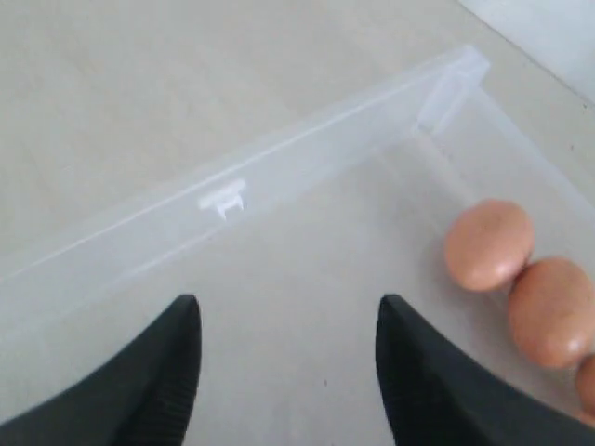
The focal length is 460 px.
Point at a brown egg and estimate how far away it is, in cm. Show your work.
Position in the image: (490, 239)
Edges: (453, 279), (523, 210)
Size in pixels = √((523 − 453)² + (279 − 210)²) = 98 px
Physical size ≈ 5.4 cm
Depth = focal length × physical size ÷ size in pixels = 460 × 5.4 ÷ 98 = 25.3 cm
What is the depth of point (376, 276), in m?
0.279
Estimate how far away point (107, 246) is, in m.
0.267
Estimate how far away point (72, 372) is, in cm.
23.7
